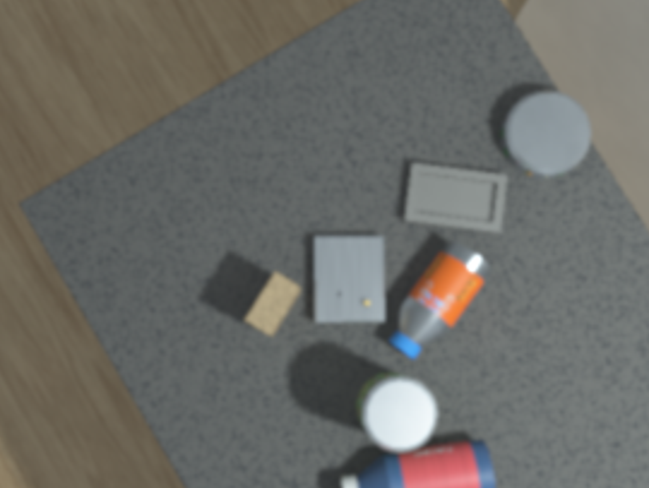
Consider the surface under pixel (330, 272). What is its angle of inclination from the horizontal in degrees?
0°.
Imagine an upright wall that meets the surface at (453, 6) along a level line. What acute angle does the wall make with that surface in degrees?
90°.
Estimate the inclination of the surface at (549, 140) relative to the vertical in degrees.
90°.
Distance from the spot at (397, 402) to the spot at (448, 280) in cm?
14 cm.
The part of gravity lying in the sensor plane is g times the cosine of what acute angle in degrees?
84°.
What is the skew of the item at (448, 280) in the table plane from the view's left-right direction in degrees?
54°.
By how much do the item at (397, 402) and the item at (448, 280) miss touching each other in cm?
2 cm.
